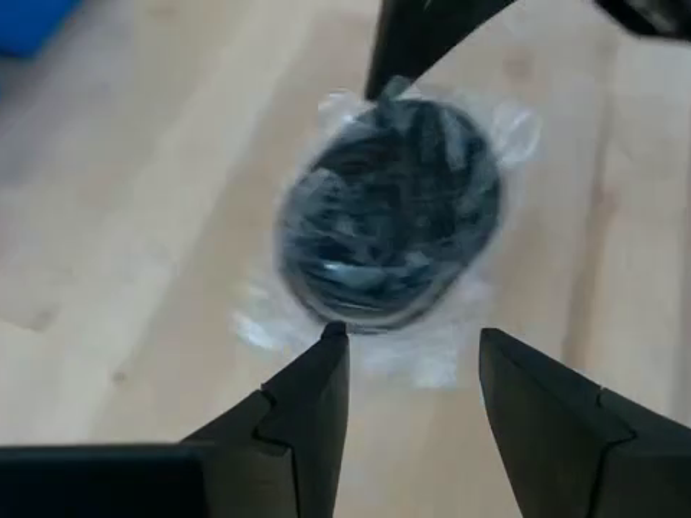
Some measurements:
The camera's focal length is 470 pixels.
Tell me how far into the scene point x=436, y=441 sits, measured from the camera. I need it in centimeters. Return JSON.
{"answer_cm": 19.5}

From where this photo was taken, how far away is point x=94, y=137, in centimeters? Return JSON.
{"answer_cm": 27.9}

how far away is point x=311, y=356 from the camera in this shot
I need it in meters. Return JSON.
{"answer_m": 0.090}

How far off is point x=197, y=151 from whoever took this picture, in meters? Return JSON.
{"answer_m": 0.269}

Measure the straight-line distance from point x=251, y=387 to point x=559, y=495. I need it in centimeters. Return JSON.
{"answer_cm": 16.3}

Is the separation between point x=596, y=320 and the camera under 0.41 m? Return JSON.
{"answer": true}

